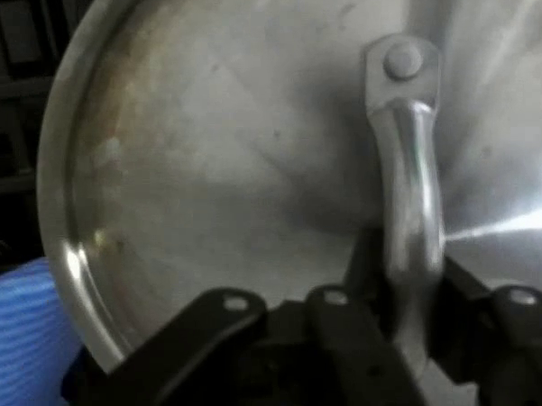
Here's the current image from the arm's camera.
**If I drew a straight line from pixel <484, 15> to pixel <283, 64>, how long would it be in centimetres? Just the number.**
5.2

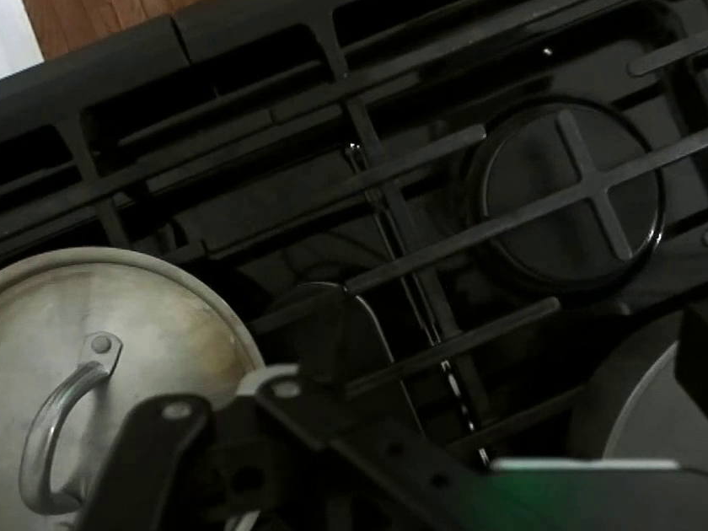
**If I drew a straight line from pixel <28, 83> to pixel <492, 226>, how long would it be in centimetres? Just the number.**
24.6

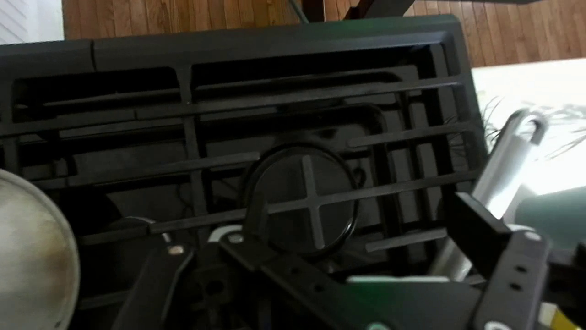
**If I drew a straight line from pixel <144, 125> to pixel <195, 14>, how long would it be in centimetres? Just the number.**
103.6

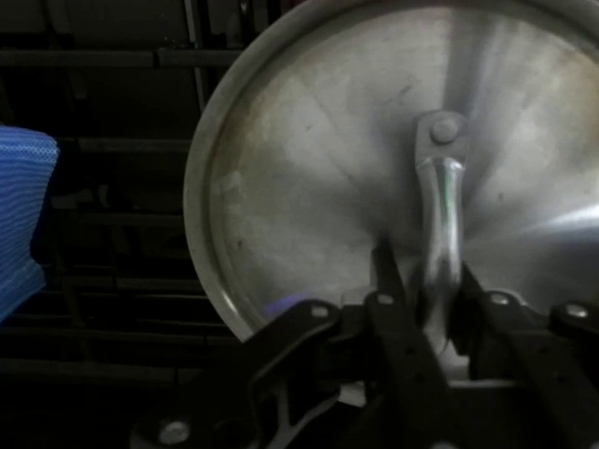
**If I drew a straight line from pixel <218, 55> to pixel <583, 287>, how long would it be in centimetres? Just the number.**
21.3

